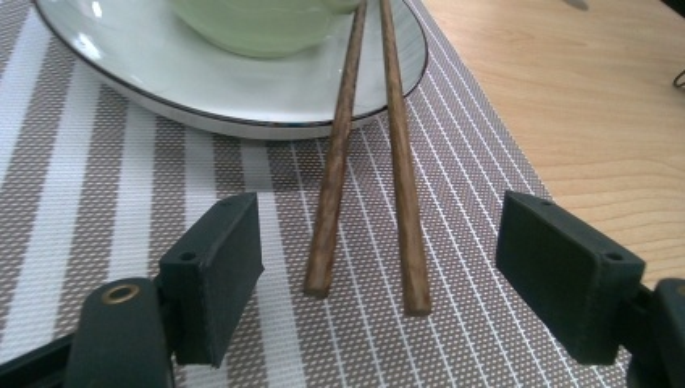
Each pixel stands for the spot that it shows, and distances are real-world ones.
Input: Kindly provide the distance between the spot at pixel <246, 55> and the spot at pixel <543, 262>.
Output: approximately 161 millimeters
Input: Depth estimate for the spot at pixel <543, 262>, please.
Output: approximately 79 millimeters
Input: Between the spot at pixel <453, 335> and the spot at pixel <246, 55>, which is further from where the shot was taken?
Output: the spot at pixel <246, 55>
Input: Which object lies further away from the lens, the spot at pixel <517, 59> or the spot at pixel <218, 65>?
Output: the spot at pixel <517, 59>
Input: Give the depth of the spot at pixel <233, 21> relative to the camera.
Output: approximately 148 millimeters
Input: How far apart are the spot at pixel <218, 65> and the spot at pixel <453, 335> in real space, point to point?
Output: approximately 159 millimeters
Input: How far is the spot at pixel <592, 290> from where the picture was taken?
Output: approximately 66 millimeters
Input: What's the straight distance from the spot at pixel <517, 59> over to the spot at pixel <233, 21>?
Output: approximately 237 millimeters
